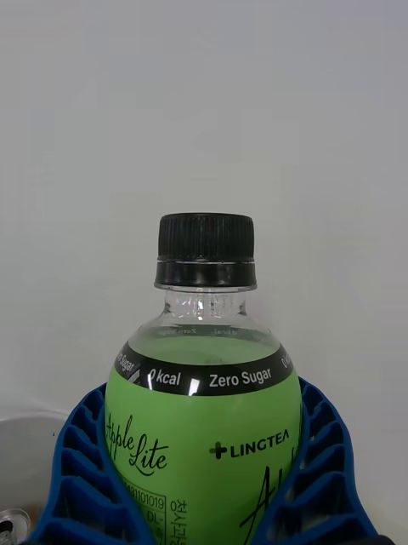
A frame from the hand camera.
Q: For this image, determine the depth of the point at column 298, row 336. I need it in cm.
A: roughly 22.1 cm
Q: For this image, determine the depth of the point at column 68, row 388. I need it in cm.
A: roughly 28.5 cm
Q: For this image, determine the depth of the point at column 382, row 449. I need it in cm.
A: roughly 22.2 cm
